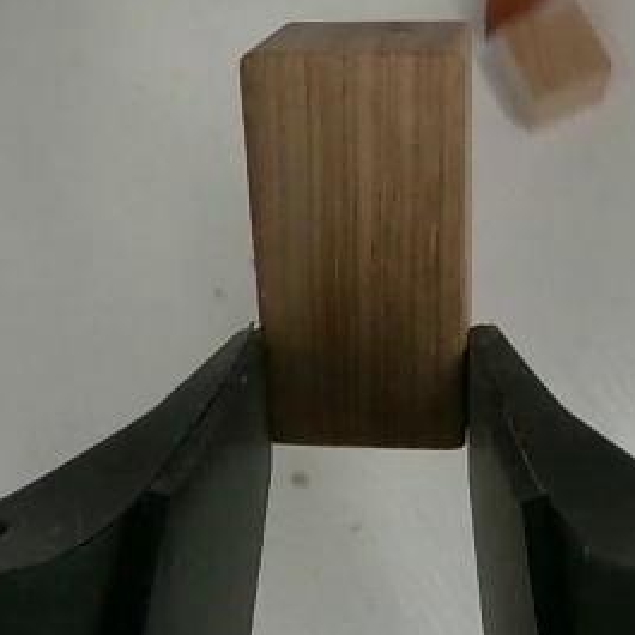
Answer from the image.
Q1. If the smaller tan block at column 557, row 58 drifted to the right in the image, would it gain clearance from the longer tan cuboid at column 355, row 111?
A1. yes

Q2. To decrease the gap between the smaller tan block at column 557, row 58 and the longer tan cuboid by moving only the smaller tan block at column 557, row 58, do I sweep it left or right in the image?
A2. left

